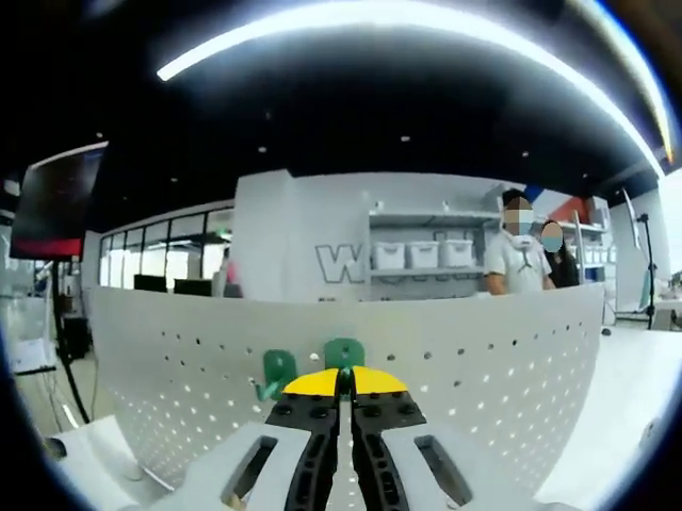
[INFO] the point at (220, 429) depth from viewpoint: 0.14 m.
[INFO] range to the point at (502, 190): 2.07 m.
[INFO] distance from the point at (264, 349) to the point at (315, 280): 2.55 m.
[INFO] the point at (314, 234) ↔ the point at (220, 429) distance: 2.66 m.
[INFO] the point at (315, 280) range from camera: 2.68 m.
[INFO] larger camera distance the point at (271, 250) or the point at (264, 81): The point at (271, 250).
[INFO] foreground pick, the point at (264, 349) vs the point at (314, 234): The point at (264, 349).
